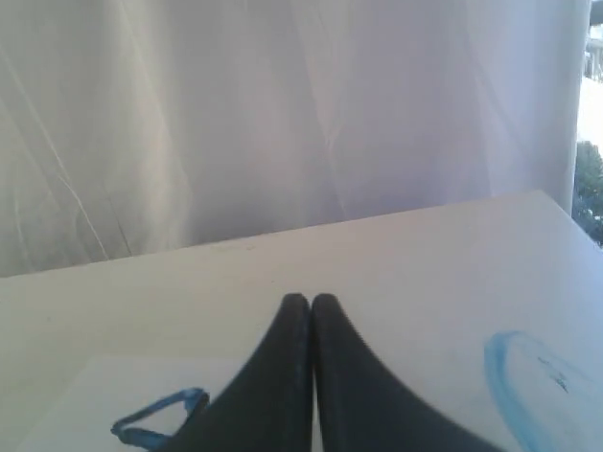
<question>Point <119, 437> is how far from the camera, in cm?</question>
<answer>Roughly 47.5 centimeters from the viewpoint.</answer>
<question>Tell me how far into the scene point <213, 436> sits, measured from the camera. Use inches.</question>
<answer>About 2.5 inches.</answer>
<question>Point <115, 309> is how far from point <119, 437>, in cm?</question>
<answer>I get 23.5 centimeters.</answer>
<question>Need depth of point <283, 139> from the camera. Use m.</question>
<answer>The camera is 0.746 meters from point <283, 139>.</answer>
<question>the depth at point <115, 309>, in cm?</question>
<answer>That's 67.6 centimeters.</answer>
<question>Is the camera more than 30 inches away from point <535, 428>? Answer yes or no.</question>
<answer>No.</answer>
